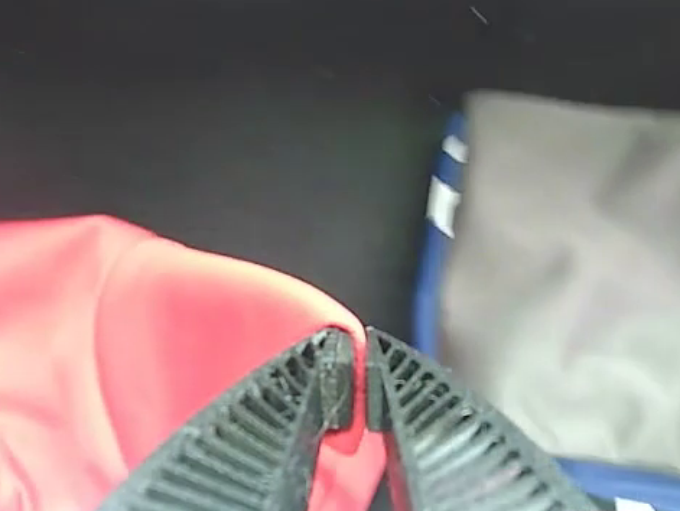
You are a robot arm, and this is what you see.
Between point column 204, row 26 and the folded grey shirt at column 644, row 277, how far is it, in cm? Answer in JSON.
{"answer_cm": 24.4}

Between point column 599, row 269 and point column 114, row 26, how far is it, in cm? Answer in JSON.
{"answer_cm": 26.2}

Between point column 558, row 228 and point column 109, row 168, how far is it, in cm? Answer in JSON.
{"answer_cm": 21.0}

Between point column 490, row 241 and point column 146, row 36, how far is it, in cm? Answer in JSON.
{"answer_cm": 20.3}

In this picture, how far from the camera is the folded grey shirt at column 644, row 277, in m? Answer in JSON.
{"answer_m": 0.258}

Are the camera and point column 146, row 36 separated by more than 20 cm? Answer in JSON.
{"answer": true}

